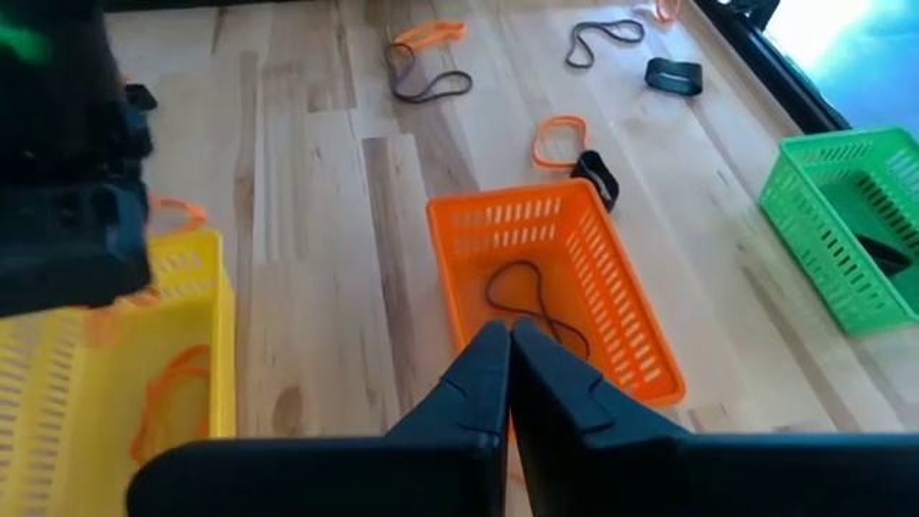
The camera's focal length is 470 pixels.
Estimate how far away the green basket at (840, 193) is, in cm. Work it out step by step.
True span ≈ 14.5 cm
Opposite edges: (839, 132), (839, 322)
Span in pixels = 322 - 132 = 190 px
Distance = focal length * true span / span in pixels = 470 * 14.5 / 190 = 35.9 cm
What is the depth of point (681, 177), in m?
0.397
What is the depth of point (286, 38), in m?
0.466
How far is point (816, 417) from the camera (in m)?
0.294
